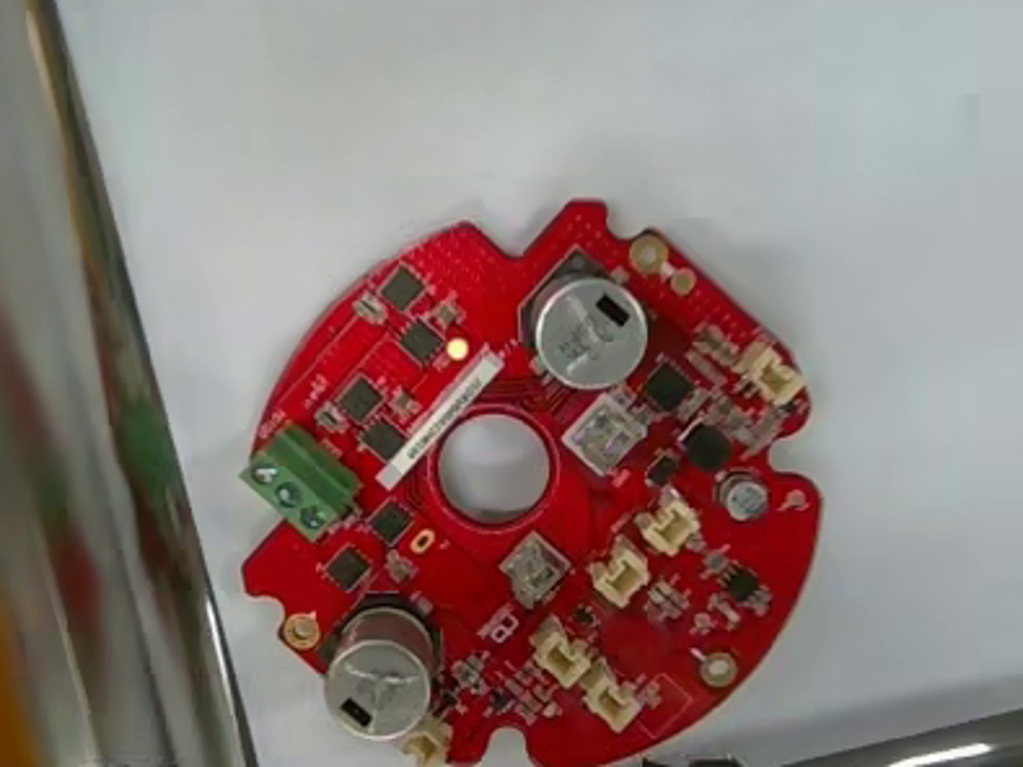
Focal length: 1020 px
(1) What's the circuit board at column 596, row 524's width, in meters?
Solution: From the image, the width of the circuit board at column 596, row 524 is estimated at 0.088 m.
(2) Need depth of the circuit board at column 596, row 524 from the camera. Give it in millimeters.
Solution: The circuit board at column 596, row 524 is at a depth of 165 mm.
